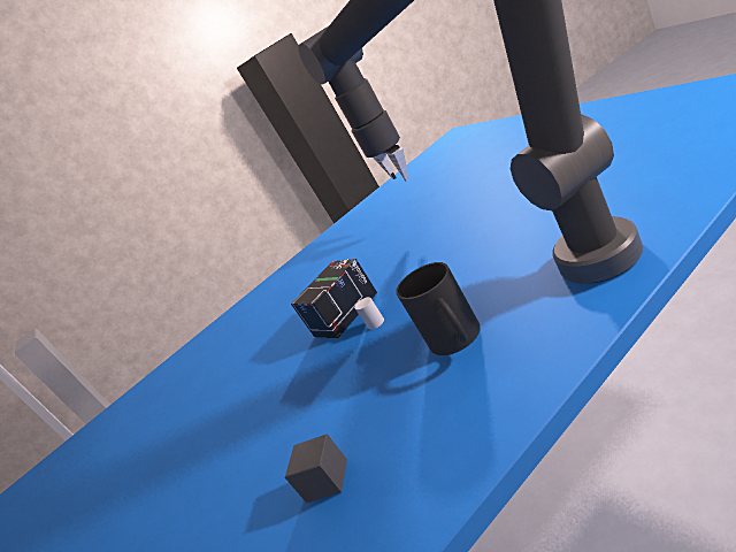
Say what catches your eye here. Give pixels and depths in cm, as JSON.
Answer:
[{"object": "cube", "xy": [316, 468], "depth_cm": 60.1}, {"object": "box", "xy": [334, 298], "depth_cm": 91.2}, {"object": "mug", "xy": [437, 307], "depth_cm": 68.9}, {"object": "cylinder", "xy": [369, 313], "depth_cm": 86.6}]

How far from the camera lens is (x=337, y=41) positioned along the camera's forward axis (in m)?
0.88

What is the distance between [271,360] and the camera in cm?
97.4

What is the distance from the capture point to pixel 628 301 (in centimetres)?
63.2

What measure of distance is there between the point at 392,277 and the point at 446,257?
0.349 ft

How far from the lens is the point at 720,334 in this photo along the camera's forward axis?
163.6 centimetres

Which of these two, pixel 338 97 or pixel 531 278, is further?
pixel 338 97

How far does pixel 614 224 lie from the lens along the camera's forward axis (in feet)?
2.27

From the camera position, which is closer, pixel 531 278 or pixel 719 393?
pixel 531 278

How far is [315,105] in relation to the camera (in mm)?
2842

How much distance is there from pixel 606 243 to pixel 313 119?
7.755 feet

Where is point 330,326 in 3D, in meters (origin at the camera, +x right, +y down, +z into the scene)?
(-0.061, 0.081, 0.904)

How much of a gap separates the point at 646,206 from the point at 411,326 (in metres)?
0.37

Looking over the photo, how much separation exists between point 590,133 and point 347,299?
0.46m

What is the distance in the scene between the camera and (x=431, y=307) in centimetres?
68.9

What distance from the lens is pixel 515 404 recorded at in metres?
0.59

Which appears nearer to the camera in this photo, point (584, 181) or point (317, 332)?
point (584, 181)

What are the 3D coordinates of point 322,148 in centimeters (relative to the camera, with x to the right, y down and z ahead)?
(-23.6, -66.0, 288.7)
